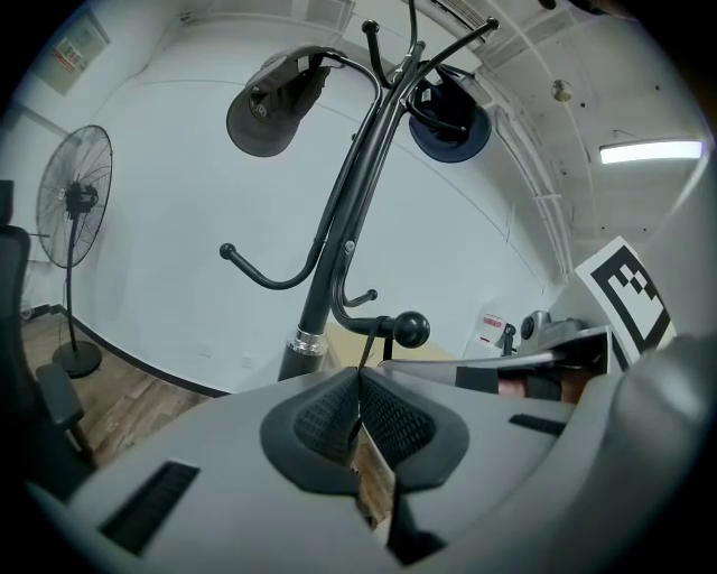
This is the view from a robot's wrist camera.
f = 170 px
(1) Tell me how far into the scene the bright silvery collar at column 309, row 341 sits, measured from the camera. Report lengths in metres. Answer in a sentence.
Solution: In camera coordinates, the bright silvery collar at column 309, row 341 has a depth of 0.203 m.
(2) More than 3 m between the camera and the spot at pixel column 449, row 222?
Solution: no
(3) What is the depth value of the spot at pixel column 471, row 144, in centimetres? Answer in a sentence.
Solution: The spot at pixel column 471, row 144 appears at a camera distance of 20.0 cm.
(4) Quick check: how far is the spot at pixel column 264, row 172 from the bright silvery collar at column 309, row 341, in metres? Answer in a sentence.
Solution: A string stretched from the spot at pixel column 264, row 172 to the bright silvery collar at column 309, row 341 would measure 1.108 m.
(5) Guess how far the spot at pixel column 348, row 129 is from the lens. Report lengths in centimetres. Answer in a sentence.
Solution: Along the camera's viewing axis, the spot at pixel column 348, row 129 is 97.6 cm out.
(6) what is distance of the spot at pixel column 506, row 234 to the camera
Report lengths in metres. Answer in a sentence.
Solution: The z-distance from the camera to the spot at pixel column 506, row 234 is 1.865 m.
